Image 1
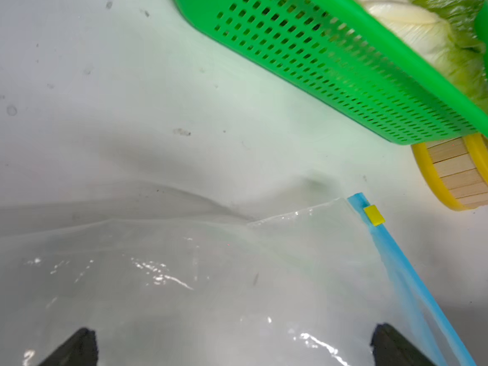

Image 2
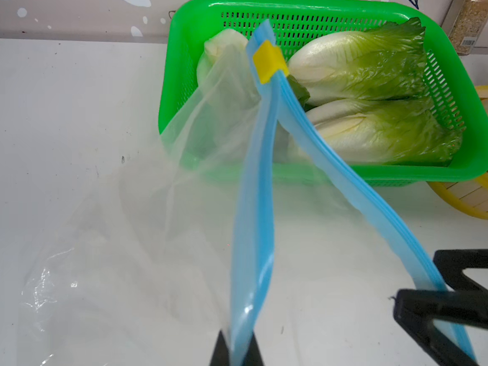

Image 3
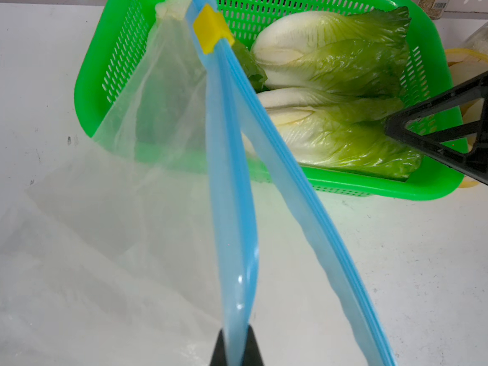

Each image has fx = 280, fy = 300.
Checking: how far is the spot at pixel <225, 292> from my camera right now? 8.6 cm
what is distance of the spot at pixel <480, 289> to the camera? 34.0 cm
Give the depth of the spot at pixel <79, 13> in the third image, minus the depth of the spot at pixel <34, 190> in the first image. 26.4 cm
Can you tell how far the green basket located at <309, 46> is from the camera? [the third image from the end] 20.4 cm
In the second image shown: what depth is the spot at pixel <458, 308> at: 11.5 cm
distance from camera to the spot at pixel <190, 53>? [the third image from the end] 20.9 cm
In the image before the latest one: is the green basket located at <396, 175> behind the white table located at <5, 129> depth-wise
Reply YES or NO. NO
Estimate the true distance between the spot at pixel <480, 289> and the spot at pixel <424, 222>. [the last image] 8.8 cm
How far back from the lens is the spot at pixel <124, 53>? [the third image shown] 30.4 cm
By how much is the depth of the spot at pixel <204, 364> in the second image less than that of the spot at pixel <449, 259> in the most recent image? 6.5 cm
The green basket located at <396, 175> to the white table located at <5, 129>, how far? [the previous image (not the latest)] 50.2 cm
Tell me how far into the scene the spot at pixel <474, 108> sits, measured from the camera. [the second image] 34.6 cm
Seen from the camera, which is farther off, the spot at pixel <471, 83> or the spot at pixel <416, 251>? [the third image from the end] The spot at pixel <416, 251>
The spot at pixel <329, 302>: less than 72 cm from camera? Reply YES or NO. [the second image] YES
